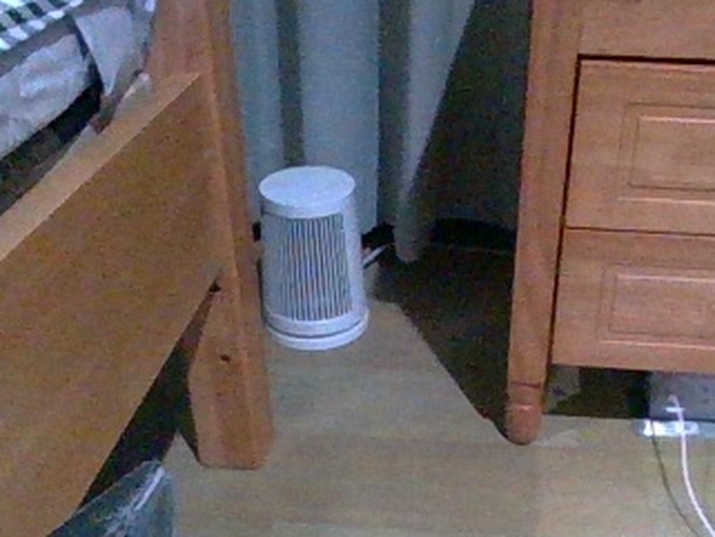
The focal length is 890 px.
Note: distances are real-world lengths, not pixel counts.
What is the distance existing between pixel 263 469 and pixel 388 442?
12.9 cm

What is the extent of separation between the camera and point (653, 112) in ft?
2.303

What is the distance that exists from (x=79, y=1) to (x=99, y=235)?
0.132 meters

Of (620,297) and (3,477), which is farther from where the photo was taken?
(620,297)

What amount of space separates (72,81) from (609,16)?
387mm

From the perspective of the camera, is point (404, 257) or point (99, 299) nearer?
point (99, 299)

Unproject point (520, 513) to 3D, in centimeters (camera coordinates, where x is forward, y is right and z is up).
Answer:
(81.1, 15.2, -22.9)

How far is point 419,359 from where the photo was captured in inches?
40.87

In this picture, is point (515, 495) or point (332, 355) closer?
point (515, 495)

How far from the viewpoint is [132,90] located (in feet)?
2.030

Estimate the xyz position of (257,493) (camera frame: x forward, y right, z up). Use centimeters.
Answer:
(86.1, -9.6, -21.7)

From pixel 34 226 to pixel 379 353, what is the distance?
649 millimetres

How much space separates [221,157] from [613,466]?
482mm

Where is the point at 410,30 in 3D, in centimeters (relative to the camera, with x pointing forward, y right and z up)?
(98.5, 6.0, 26.0)

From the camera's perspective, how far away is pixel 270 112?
105.1 cm

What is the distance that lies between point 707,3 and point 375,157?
0.506 m

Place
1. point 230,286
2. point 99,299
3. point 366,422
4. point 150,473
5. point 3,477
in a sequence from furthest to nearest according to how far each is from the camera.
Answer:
point 366,422 → point 230,286 → point 99,299 → point 3,477 → point 150,473

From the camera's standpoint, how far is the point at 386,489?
855 mm

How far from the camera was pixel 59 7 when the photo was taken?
1.655 feet

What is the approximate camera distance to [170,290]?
62.2 cm

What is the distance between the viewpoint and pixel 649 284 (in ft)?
2.556

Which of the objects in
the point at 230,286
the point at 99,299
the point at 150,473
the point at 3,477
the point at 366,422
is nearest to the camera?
the point at 150,473

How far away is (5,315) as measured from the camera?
412 millimetres
